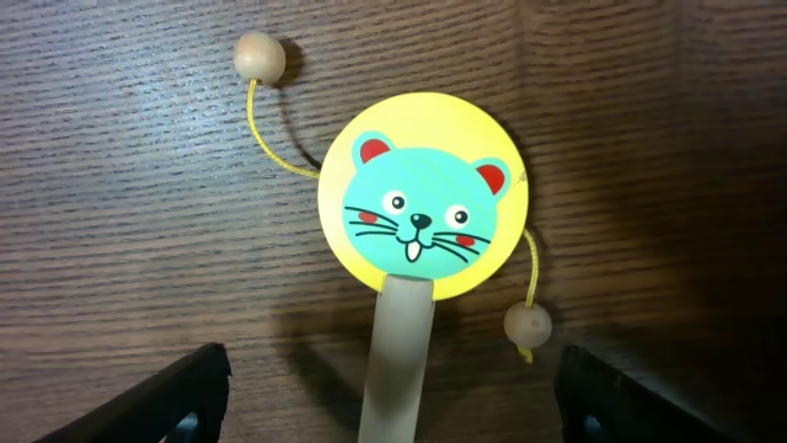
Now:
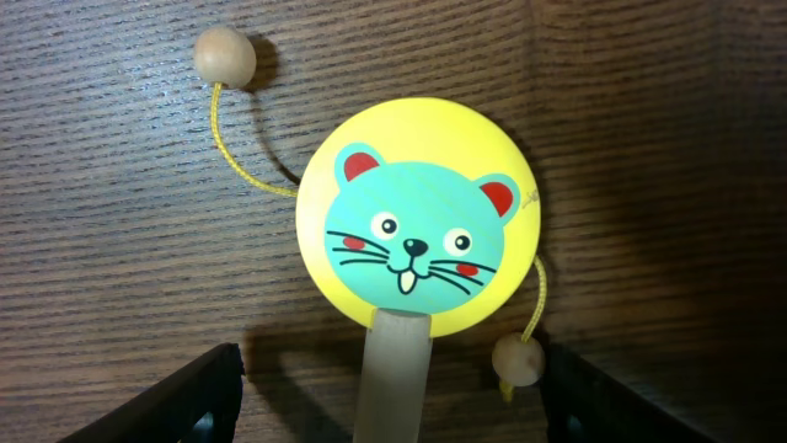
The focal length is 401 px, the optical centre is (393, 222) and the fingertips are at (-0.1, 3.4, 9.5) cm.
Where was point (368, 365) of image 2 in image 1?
[378, 326]
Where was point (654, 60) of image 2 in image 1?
[626, 62]
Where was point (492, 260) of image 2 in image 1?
[487, 232]
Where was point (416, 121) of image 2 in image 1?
[422, 112]
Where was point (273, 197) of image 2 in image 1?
[297, 179]
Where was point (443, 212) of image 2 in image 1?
[444, 190]
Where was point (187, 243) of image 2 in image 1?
[220, 220]
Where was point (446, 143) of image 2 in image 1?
[448, 131]
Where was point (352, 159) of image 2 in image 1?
[367, 144]
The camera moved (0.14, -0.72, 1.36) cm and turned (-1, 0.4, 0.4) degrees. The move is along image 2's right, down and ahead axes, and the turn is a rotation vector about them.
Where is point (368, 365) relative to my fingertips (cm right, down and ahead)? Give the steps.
Same point in image 1: (378, 326)
Lens distortion: small
Without the rotation = (378, 326) rotated by (1, -0.4, -0.4) degrees = (376, 319)
Disparity in y = 319 - 365 = -46 px
Pixels from centre = 319 - 222 = 97 px
Depth = (focal length · move down - pixels from centre · move ahead) / disparity = (401 · (-0.72) - 97 · 1.36) / (-46) = (-288.72 - 131.92) / (-46) = -420.64 / (-46) = 9.1 cm
Right of the camera = (x - centre x) · depth / focal length = (368 - 393) · 9.1 / 401 = -0.6 cm
Down from the camera = (y - centre y) · depth / focal length = (365 - 222) · 9.1 / 401 = 3.2 cm
From the fingertips = (right, down, depth) - fingertips = (-0.6, 3.2, 9.1) - (-0.1, 3.4, 9.5) = (-0.5, -0.2, -0.4) cm
If I closed now, would that point be between the fingertips? yes
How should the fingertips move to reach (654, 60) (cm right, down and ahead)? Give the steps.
Same point in image 1: (626, 62)
Lens distortion: small
Without the rotation = (626, 62) rotated by (1, -0.4, -0.4) degrees = (623, 53)
Disparity in x = 623 - 654 = -31 px
Pixels from centre = 623 - 393 = 230 px
Depth = (focal length · move right - pixels from centre · move ahead) / disparity = (401 · 0.14 - 230 · 1.36) / (-31) = (56.14 - 312.8) / (-31) = -256.66 / (-31) = 8.3 cm
Right of the camera = (x - centre x) · depth / focal length = (654 - 393) · 8.3 / 401 = 5.4 cm
Down from the camera = (y - centre y) · depth / focal length = (60 - 222) · 8.3 / 401 = -3.4 cm
From the fingertips = (right, down, depth) - fingertips = (5.4, -3.4, 8.3) - (-0.1, 3.4, 9.5) = (5.5, -6.8, -1.2) cm
If I closed now, would that point be between the fingertips? no
